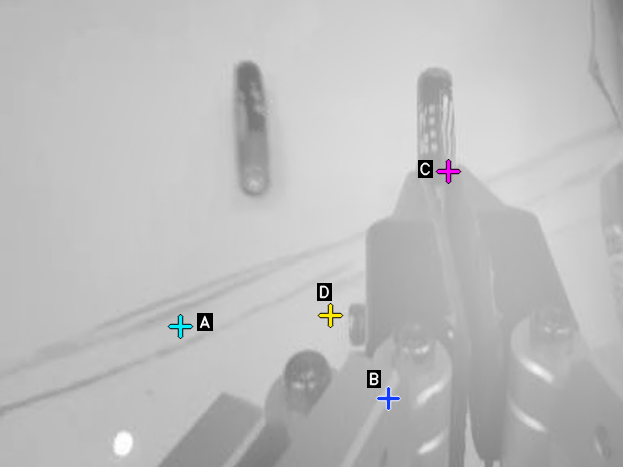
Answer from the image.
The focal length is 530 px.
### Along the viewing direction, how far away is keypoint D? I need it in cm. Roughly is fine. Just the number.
14

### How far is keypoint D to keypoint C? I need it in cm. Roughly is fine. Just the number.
4

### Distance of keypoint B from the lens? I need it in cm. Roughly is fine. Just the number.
8

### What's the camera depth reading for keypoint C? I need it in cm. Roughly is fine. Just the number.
13

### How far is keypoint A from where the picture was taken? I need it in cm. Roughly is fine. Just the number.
15

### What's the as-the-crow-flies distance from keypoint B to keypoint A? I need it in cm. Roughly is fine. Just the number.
9

